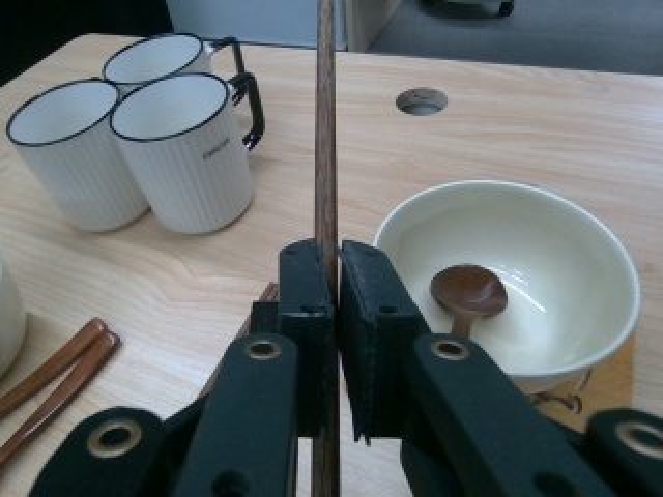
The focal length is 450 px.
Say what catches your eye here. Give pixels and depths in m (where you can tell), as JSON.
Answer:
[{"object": "brown spoon", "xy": [471, 290], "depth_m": 0.266}, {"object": "single dark wooden chopstick", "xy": [324, 125]}, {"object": "cream bowl", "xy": [620, 282], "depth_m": 0.223}]

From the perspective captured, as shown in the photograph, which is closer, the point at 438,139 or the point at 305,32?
the point at 438,139

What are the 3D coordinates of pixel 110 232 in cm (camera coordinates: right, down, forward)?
(-18.6, -1.3, 36.3)

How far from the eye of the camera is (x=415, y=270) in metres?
0.279

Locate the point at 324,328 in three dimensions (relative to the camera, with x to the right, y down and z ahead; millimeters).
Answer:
(-1, 13, 76)

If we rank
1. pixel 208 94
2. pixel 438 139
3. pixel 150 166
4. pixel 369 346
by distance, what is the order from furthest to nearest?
pixel 438 139
pixel 208 94
pixel 150 166
pixel 369 346

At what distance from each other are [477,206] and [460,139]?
0.503 feet

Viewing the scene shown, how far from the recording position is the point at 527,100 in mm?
434

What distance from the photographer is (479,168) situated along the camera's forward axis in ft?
1.238

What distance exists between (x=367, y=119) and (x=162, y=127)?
0.195 m

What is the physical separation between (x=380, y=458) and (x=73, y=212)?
289mm

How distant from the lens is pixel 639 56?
5.044 feet

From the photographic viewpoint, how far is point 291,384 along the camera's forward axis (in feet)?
0.203

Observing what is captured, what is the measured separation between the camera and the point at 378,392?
3.06 inches

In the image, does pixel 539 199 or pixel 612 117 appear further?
pixel 612 117

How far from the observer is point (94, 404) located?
0.264m

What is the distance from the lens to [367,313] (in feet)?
0.255

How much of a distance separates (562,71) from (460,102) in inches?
4.34
